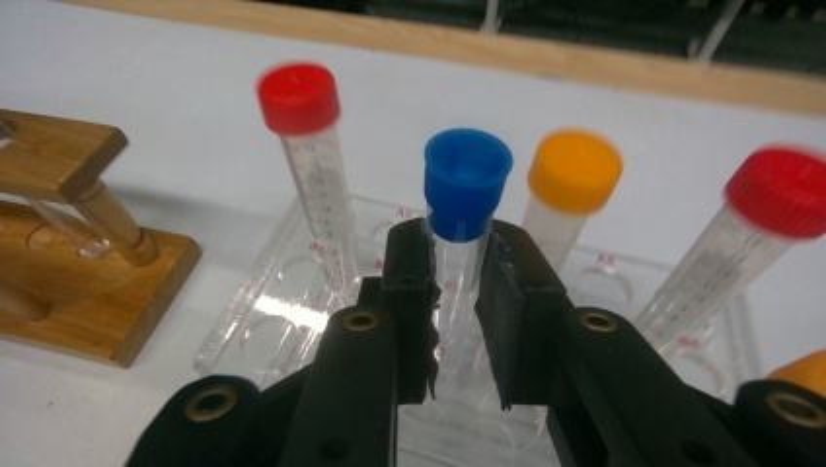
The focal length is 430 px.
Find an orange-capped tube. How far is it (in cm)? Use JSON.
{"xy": [567, 191], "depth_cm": 10.0}
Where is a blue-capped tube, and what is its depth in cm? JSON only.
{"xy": [464, 209], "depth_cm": 6.8}
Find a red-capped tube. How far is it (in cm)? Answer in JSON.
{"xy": [310, 146], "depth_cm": 11.9}
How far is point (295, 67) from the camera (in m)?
0.115
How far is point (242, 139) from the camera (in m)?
0.292
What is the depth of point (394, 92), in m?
0.325
